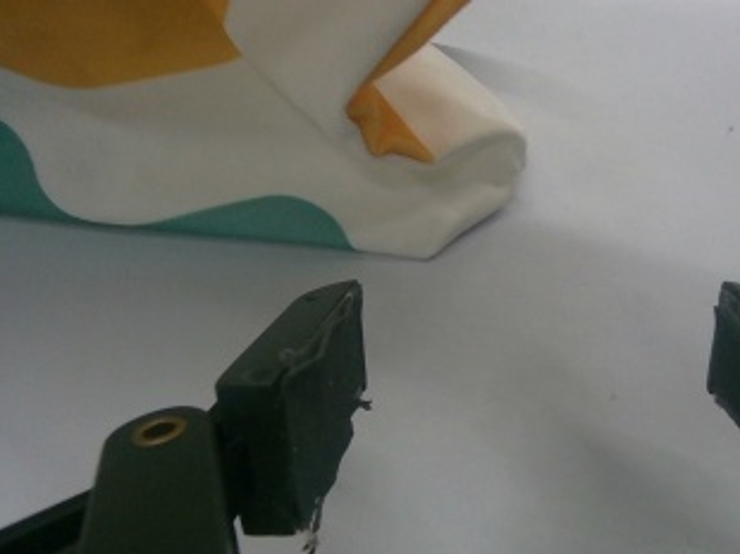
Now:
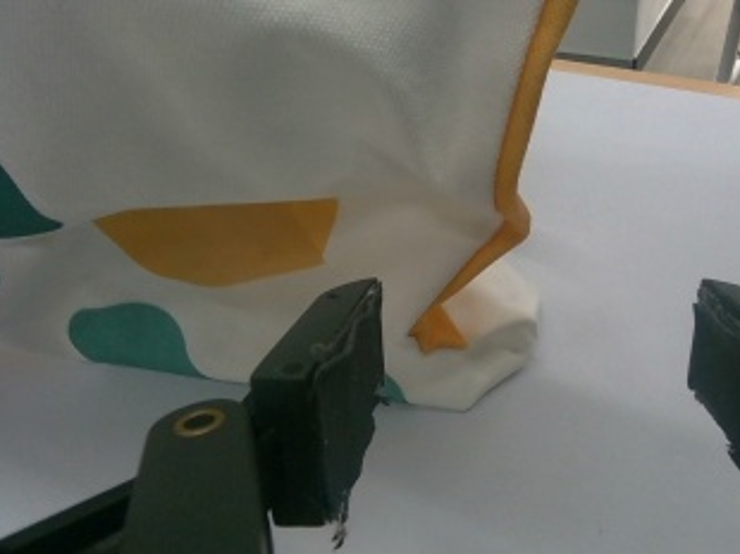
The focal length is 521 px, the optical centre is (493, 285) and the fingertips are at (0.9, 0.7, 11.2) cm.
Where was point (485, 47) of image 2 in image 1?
out of view
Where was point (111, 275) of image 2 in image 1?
out of view
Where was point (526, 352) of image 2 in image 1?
[510, 186]
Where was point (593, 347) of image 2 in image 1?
[592, 187]
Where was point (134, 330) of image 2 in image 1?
out of view
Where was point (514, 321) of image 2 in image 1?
[496, 132]
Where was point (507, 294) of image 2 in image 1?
[481, 105]
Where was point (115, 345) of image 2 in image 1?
out of view
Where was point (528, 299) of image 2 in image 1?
[511, 125]
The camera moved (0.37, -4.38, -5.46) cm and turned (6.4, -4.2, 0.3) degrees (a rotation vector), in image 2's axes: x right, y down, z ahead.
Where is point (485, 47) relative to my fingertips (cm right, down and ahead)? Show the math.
Same point in image 1: out of view, so can't triangulate
Depth by eye ≈ 12.4 cm
Right of the camera = (x - centre x) * depth / focal length = (485 - 493) * 12.4 / 521 = -0.2 cm
Down from the camera = (y - centre y) * depth / focal length = (47 - 285) * 12.4 / 521 = -5.7 cm
Offset = (right, down, depth) - fingertips = (-0.2, -5.7, 12.4) - (0.9, 0.7, 11.2) = (-1.1, -6.4, 1.2) cm
Between the fingers? no
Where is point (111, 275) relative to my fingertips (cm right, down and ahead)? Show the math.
Same point in image 1: out of view, so can't triangulate
Depth by eye ≈ 21.7 cm
Right of the camera ≈ -16.1 cm
Down from the camera ≈ -0.4 cm
Offset = (right, down, depth) - fingertips = (-16.1, -0.4, 21.7) - (0.9, 0.7, 11.2) = (-17.0, -1.1, 10.5) cm
Between the fingers? no
